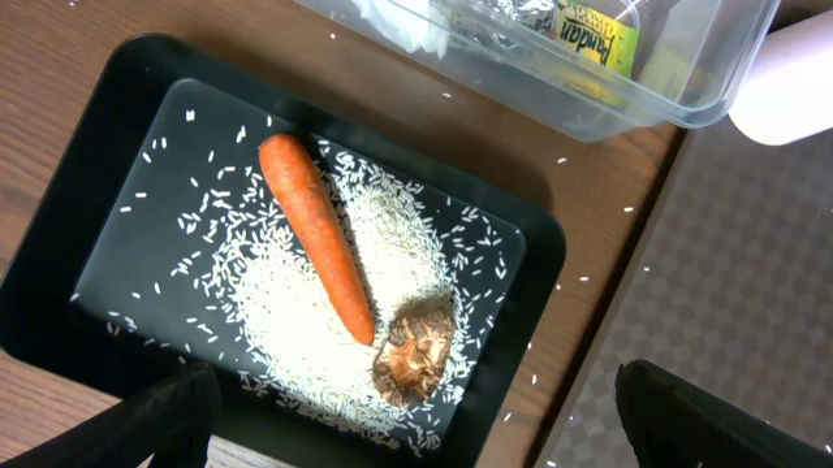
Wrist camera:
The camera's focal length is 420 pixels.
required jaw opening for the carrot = 2.3 cm
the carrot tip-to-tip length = 13.3 cm
